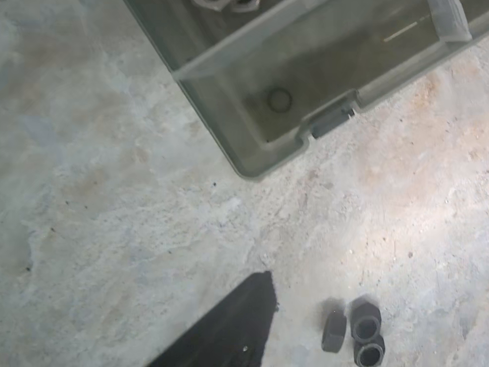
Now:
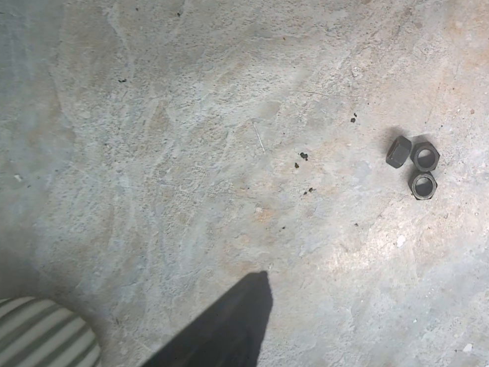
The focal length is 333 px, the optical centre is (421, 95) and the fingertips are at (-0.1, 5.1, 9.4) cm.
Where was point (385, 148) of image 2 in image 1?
[320, 324]
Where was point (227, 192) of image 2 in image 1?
out of view
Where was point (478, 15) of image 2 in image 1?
[396, 152]
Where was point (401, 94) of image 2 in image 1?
[325, 264]
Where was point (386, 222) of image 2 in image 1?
out of view
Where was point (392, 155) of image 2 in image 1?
[328, 331]
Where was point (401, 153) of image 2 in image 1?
[338, 328]
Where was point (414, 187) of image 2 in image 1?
[359, 358]
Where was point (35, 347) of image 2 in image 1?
out of view
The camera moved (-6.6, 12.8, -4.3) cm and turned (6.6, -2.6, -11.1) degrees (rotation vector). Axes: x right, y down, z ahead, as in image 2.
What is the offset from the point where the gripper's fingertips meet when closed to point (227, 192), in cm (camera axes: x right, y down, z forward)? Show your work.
Same point in image 1: out of view, so can't triangulate
Estimated depth ≈ 25.1 cm
Right of the camera ≈ -14.6 cm
Down from the camera ≈ 6.7 cm
Offset = (right, down, depth) − fingertips = (-14.6, 6.7, 25.1) − (-0.1, 5.1, 9.4) = (-14.5, 1.6, 15.7) cm
Would the fingertips close on that exact spot? no
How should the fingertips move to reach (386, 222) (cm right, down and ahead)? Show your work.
Same point in image 1: out of view, so can't triangulate
Estimated depth ≈ 27.4 cm
Right of the camera ≈ -2.8 cm
Down from the camera ≈ 9.7 cm
Offset = (right, down, depth) − fingertips = (-2.8, 9.7, 27.4) − (-0.1, 5.1, 9.4) = (-2.7, 4.6, 18.0) cm
Would the fingertips close on that exact spot? no
